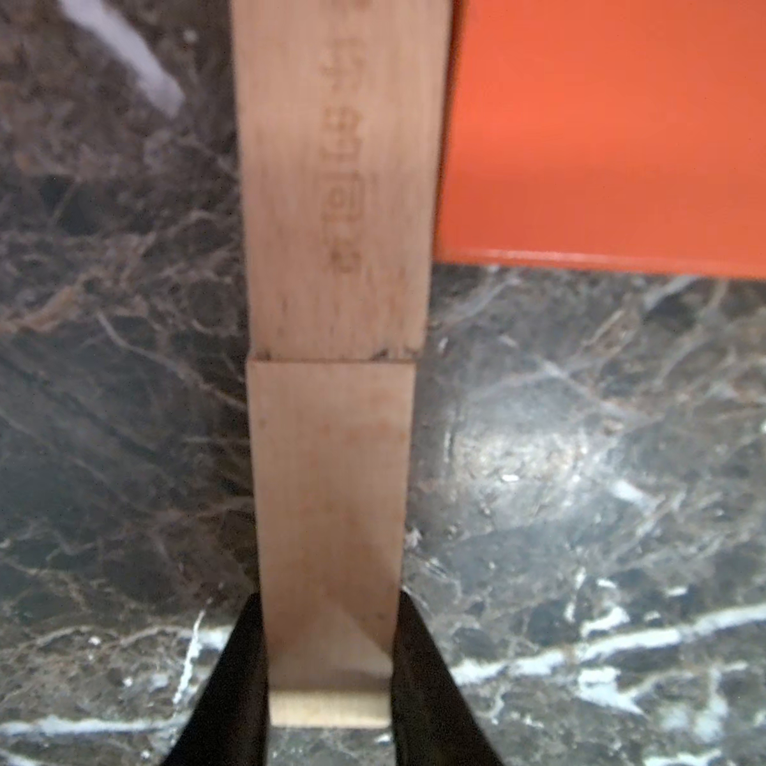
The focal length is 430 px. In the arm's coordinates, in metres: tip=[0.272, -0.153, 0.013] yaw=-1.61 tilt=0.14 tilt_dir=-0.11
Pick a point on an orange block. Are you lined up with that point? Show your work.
Orange block: pixel (689, 132)
Where the gripper would land: (329, 614)
Gap right in the picture ≈ 0.044 m
Gap up in the picture ≈ 0.087 m
Picture right, in the arm's axes = (cos(yaw), sin(yaw)) = (cos(-1.61), sin(-1.61)) = (-0.039, -0.999)
Picture up, in the arm's axes = (-sin(yaw), cos(yaw)) = (0.999, -0.039)
Move = gap right × picture right + gap up × picture up = 0.044 × (-0.039, -0.999) + 0.087 × (0.999, -0.039) = (0.085, -0.047) m
New position = tip + move = (0.272, -0.153) + (0.085, -0.047) = (0.357, -0.200) m
Distance to move = √(0.085² + (-0.047)²) = 0.097 m
Lined up (within 0.02 m)? 0.097 ≥ 0.02, so no
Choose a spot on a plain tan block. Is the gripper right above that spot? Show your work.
Plain tan block: pixel (334, 489)
Where the gripper would land: (329, 614)
Gap right in the picture ≈ 0.000 m
Gap up in the picture ≈ 0.039 m
Picture right, in the arm's axes = (cos(yaw), sin(yaw)) = (cos(-1.61), sin(-1.61)) = (-0.039, -0.999)
Picture up, in the arm's axes = (-sin(yaw), cos(yaw)) = (0.999, -0.039)
Move = gap right × picture right + gap up × picture up = 0.000 × (-0.039, -0.999) + 0.039 × (0.999, -0.039) = (0.039, -0.002) m
New position = tip + move = (0.272, -0.153) + (0.039, -0.002) = (0.311, -0.155) m
Distance to move = √(0.039² + (-0.002)²) = 0.039 m
Lined up (within 0.02 m)? 0.039 ≥ 0.02, so no
